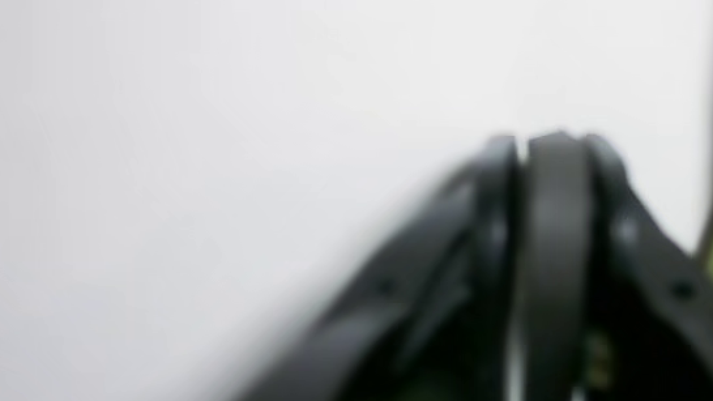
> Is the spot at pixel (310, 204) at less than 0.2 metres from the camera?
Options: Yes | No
Yes
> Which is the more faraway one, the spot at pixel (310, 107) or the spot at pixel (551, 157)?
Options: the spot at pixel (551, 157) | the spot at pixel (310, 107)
the spot at pixel (310, 107)
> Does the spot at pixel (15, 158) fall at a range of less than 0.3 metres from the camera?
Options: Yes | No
Yes
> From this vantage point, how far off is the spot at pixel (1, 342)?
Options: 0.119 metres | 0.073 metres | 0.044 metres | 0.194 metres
0.119 metres
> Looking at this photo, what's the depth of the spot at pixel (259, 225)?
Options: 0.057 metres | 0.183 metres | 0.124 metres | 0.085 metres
0.124 metres
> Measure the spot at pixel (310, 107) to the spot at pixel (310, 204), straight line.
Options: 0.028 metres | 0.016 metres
0.016 metres
